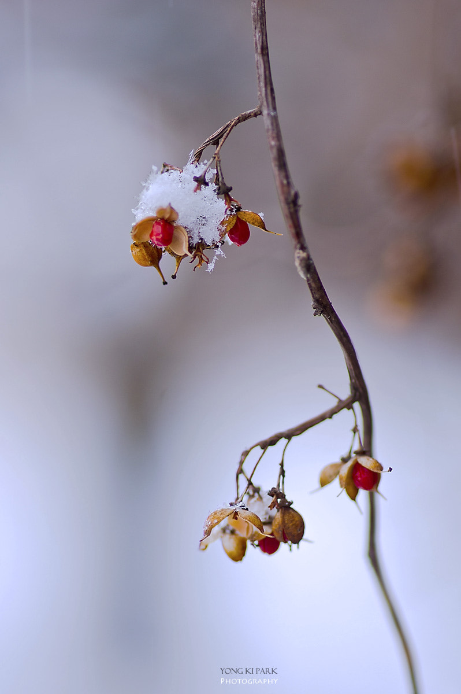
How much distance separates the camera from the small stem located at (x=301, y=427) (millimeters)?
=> 105
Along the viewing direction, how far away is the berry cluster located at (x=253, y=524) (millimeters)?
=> 103
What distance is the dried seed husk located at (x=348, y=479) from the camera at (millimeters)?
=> 113
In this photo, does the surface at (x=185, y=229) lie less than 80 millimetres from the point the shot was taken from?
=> No.
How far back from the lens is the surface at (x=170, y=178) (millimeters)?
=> 102
